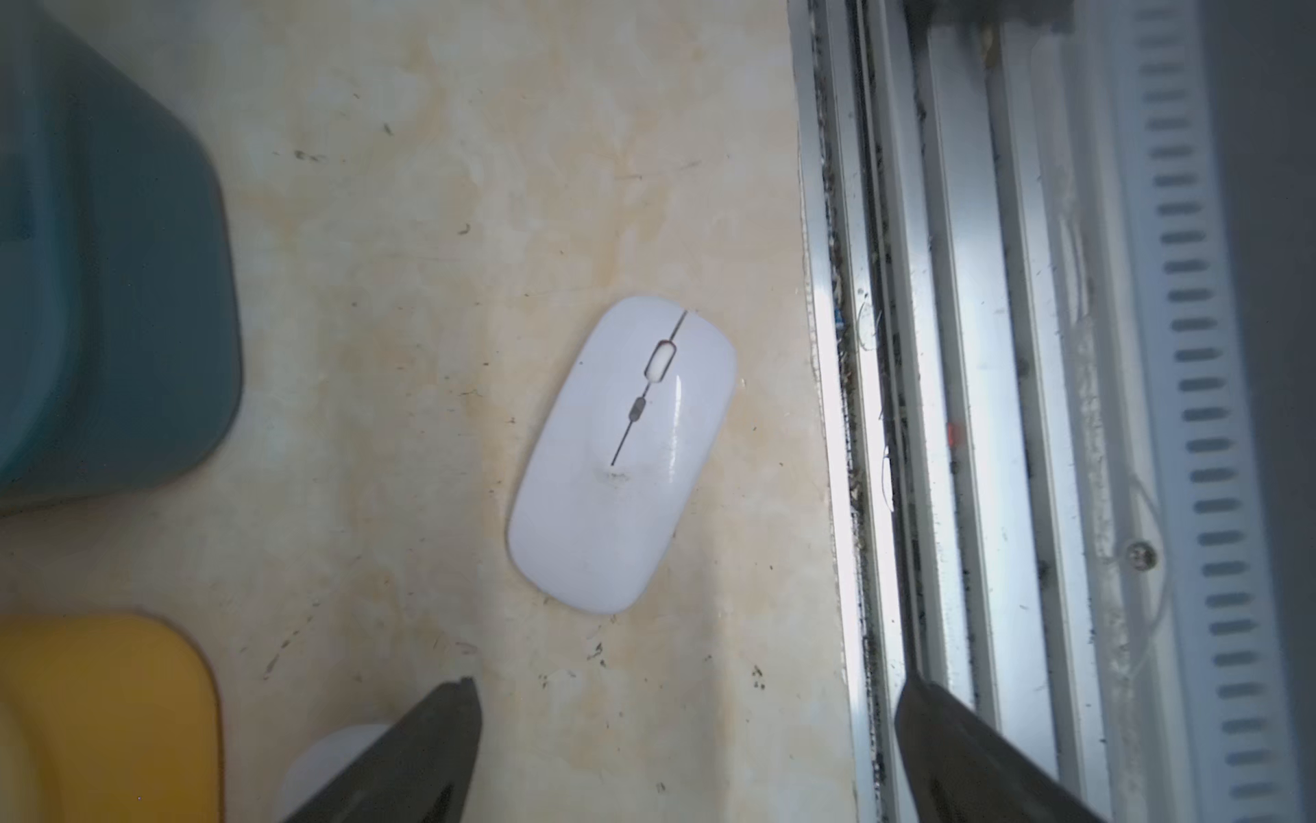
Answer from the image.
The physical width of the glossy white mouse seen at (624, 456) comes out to 59 mm.
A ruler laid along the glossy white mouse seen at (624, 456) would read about 113 mm.
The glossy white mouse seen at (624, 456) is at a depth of 174 mm.
